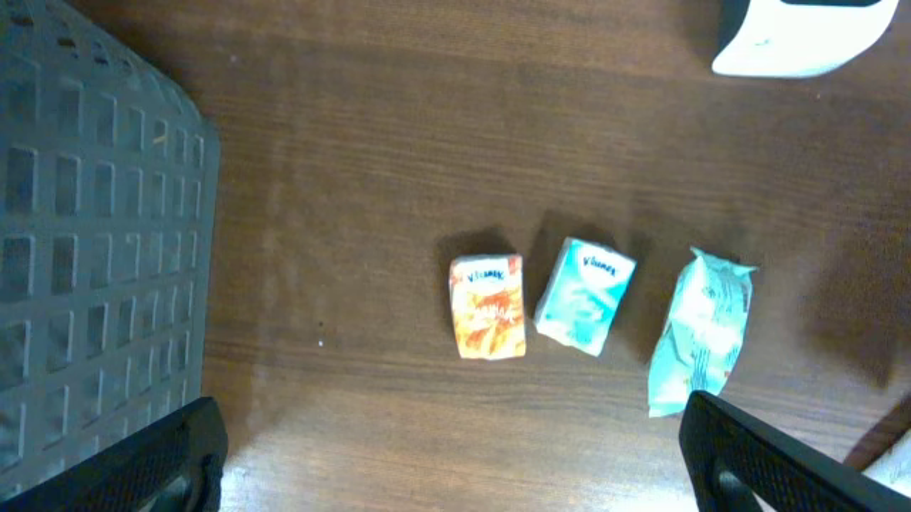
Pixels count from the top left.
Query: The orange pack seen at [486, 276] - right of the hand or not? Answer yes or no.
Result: yes
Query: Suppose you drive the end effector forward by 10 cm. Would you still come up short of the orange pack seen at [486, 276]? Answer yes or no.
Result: yes
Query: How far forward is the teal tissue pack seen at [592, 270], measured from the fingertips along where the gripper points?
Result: Estimated 9 in.
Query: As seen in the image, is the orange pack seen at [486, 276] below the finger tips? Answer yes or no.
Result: No.
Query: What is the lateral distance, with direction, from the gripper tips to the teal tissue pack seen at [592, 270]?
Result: Roughly 4 in right for the teal tissue pack seen at [592, 270].
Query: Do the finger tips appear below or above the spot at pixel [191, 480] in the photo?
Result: The finger tips appear above the spot at pixel [191, 480] in the photo.
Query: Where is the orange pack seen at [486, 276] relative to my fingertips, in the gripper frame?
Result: The TCP reaches the orange pack seen at [486, 276] after a tool-frame translation of 1 in right, 4 in down and 9 in forward.
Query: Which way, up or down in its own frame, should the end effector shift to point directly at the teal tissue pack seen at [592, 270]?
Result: In the gripper frame, pointing straight at the teal tissue pack seen at [592, 270] requires the gripper to move down.
